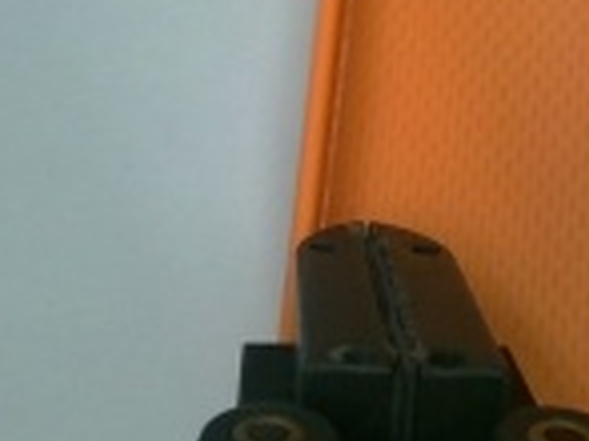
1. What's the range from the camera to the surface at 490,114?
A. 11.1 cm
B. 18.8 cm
A.
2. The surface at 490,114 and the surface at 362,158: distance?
1.7 cm
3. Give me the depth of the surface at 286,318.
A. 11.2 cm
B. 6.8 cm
A.
